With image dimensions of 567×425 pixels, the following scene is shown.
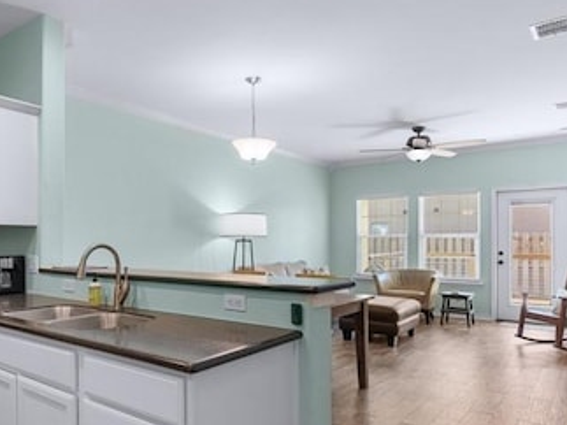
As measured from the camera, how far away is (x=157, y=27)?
3278 millimetres

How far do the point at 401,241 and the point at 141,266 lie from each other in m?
5.12

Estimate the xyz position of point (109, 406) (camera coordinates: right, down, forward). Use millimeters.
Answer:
(-610, 681, 1565)

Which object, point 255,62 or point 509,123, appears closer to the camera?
point 255,62

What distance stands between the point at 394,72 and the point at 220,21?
182cm

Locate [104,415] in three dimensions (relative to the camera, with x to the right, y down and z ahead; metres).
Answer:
(-0.63, 0.72, 1.57)

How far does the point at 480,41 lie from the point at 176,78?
2397mm

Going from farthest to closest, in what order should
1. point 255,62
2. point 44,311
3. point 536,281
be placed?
point 536,281 → point 255,62 → point 44,311

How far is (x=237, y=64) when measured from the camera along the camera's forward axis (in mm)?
4033

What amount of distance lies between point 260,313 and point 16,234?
2.13 m

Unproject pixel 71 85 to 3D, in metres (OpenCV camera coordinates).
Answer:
(-2.04, -1.22, 4.34)

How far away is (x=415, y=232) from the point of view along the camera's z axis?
28.2 ft

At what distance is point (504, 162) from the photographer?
8040mm

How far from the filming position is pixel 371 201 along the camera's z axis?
30.0 ft

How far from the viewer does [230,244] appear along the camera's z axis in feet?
21.8

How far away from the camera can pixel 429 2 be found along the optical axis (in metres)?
3.23

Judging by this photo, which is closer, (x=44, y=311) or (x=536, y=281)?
(x=44, y=311)

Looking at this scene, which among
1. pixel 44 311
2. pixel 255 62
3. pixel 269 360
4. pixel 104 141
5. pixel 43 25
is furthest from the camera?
pixel 104 141

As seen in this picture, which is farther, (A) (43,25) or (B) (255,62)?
(B) (255,62)

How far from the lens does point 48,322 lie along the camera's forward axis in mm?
1930

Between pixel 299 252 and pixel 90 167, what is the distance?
4.44 m

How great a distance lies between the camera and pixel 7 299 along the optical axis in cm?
268

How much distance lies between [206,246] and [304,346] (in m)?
4.40
